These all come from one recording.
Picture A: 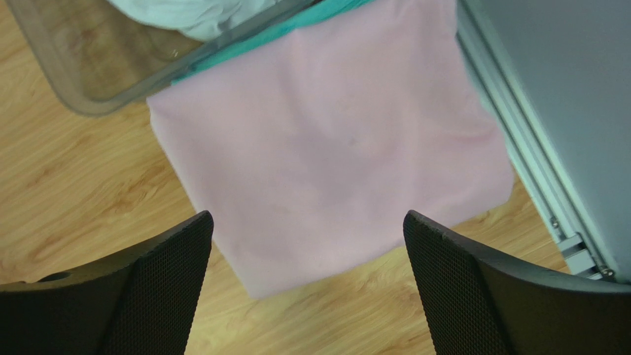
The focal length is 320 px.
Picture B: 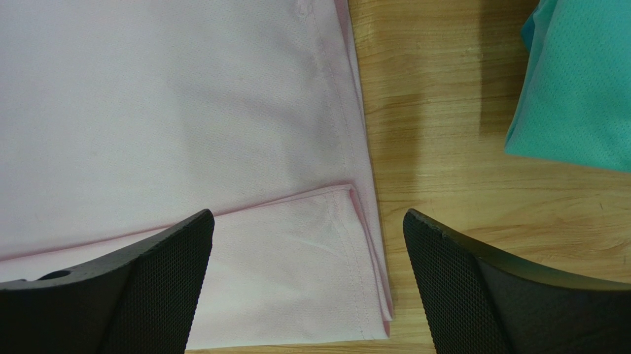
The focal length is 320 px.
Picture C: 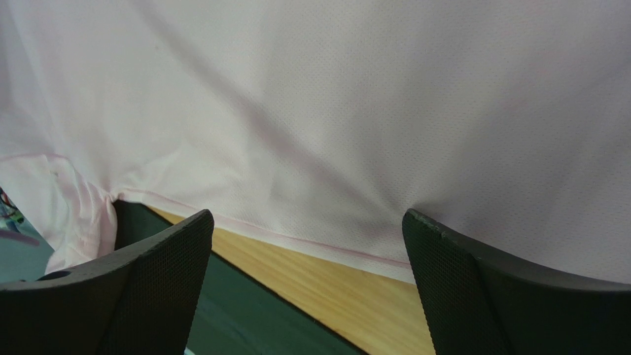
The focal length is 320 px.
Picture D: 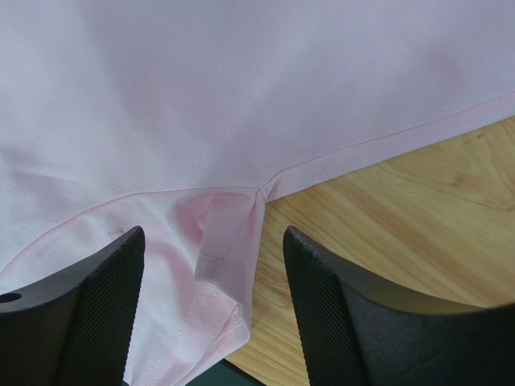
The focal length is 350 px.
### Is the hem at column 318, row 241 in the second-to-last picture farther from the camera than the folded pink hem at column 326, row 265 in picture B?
No

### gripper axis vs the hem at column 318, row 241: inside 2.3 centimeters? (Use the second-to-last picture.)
No

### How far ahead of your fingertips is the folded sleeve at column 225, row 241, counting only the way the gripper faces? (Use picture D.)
1.3 centimeters

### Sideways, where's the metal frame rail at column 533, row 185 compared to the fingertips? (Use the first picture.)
Right: 25.1 centimeters

